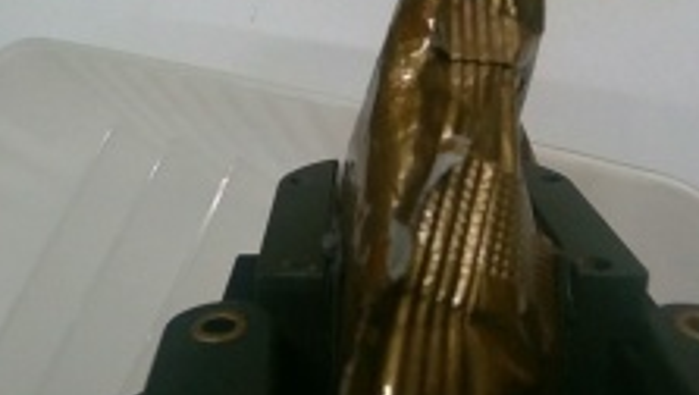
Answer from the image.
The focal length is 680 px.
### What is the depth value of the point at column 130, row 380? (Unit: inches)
8.1 inches

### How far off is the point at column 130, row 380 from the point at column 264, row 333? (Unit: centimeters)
15.1 centimeters

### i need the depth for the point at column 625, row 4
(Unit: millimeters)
257 millimeters

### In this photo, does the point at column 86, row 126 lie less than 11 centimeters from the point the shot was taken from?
No

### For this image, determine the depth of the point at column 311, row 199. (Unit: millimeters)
95 millimeters

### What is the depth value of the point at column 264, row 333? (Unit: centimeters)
7.2 centimeters

